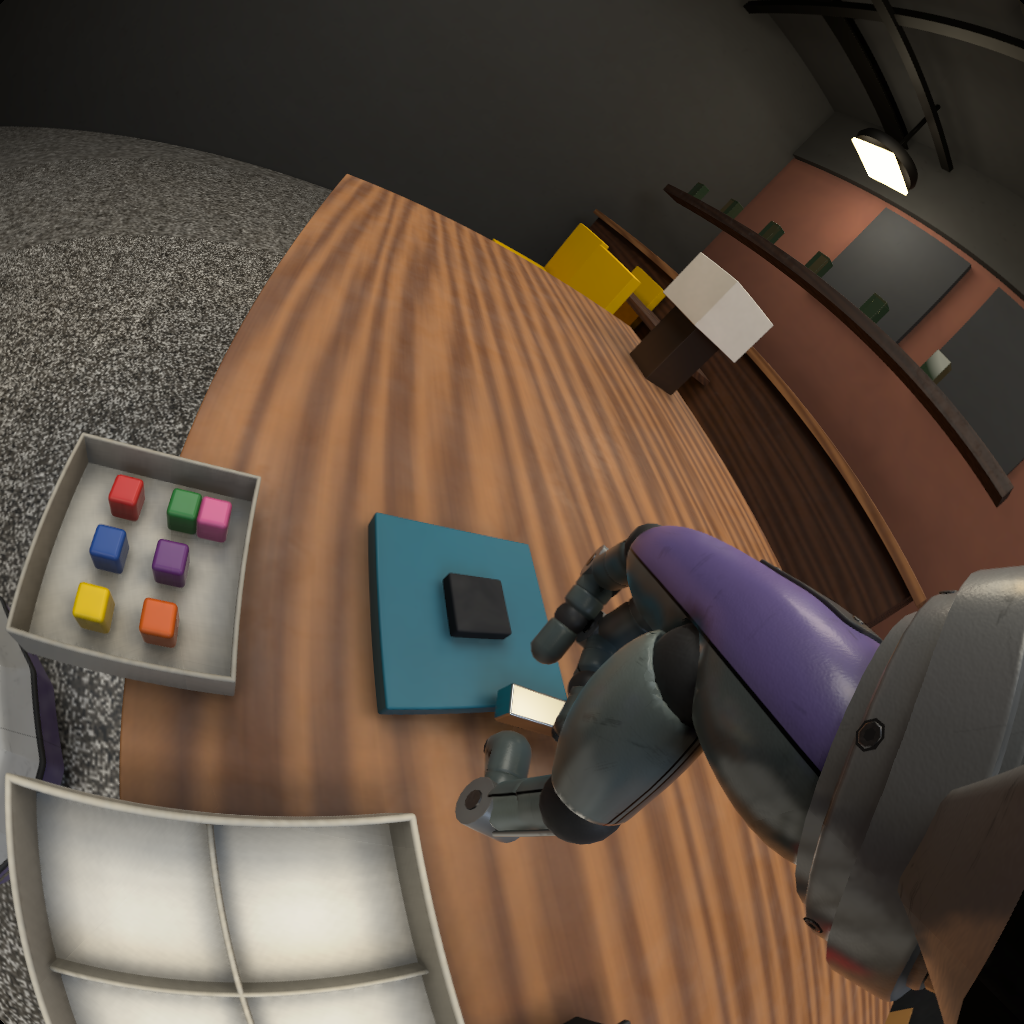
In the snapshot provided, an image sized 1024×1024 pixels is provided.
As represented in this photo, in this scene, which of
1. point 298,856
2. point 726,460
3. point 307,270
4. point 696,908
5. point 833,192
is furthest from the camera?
point 833,192

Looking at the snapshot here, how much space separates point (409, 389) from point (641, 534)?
37.6cm

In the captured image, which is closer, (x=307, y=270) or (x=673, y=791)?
(x=673, y=791)

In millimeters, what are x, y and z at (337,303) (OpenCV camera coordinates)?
(-213, -255, 461)

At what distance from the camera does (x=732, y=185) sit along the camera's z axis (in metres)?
3.277

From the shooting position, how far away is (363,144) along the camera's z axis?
8.475 feet

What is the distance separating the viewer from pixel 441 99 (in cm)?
239.4

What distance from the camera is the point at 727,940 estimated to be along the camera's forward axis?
0.754 feet

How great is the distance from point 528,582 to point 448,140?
158.94 inches

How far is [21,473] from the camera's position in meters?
0.596

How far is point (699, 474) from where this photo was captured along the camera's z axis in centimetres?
86.9

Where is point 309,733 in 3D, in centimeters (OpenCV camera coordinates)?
(-11.2, 12.3, 20.1)

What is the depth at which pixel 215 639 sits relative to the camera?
0.192 m

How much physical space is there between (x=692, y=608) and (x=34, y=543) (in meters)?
0.283

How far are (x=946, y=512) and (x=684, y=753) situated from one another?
10.977ft

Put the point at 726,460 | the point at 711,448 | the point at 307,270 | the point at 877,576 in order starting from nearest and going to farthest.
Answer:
the point at 307,270 < the point at 711,448 < the point at 877,576 < the point at 726,460

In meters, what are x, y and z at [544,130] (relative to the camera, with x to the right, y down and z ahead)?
(0.284, -3.332, 2.763)

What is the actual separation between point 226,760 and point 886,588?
190.3 cm

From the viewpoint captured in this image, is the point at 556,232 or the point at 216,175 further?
the point at 556,232

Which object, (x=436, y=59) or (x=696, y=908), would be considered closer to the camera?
(x=696, y=908)

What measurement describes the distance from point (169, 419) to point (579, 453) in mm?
1198

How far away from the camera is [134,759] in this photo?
0.432 feet

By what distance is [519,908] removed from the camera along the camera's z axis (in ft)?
0.630
